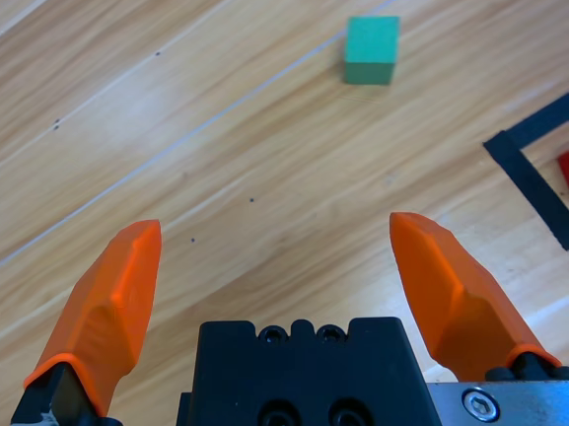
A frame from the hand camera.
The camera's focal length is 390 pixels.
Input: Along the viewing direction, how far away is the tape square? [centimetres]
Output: Approximately 30.6 cm
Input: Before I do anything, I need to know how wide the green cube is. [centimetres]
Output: Approximately 4.1 cm
